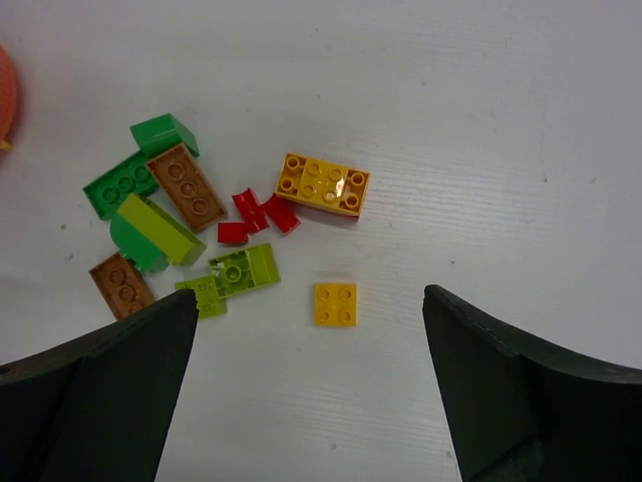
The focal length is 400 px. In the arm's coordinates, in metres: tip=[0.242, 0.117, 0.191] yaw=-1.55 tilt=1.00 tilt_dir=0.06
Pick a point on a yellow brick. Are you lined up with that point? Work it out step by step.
Yellow brick: pixel (335, 300)
Spot straight below the gripper: (329, 295)
Error right in the picture ~ 0.005 m
Error up in the picture ~ -0.004 m
Picture right, in the arm's axes = (cos(yaw), sin(yaw)) = (cos(-1.55), sin(-1.55)) = (0.021, -1.000)
Picture up, in the arm's axes = (-sin(yaw), cos(yaw)) = (1.000, 0.021)
Move = error right * picture right + error up * picture up = 0.005 * (0.021, -1.000) + (-0.004) * (1.000, 0.021) = (-0.004, -0.005) m
Target = tip + move = (0.242, 0.117) + (-0.004, -0.005) = (0.238, 0.112) m
Distance to move = sqrt((-0.004)**2 + (-0.005)**2) = 0.006 m
Lined up (within 0.02 m)? 0.006 < 0.02, so yes
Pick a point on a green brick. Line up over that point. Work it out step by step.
Green brick: pixel (162, 133)
Spot straight below the gripper: (329, 295)
Error right in the picture ~ -0.119 m
Error up in the picture ~ 0.118 m
Picture right, in the arm's axes = (cos(yaw), sin(yaw)) = (cos(-1.55), sin(-1.55)) = (0.021, -1.000)
Picture up, in the arm's axes = (-sin(yaw), cos(yaw)) = (1.000, 0.021)
Move = error right * picture right + error up * picture up = -0.119 * (0.021, -1.000) + 0.118 * (1.000, 0.021) = (0.116, 0.121) m
Target = tip + move = (0.242, 0.117) + (0.116, 0.121) = (0.358, 0.238) m
Distance to move = sqrt(0.116**2 + 0.121**2) = 0.168 m
Lined up already (within 0.02 m)? 0.168 >= 0.02, so no
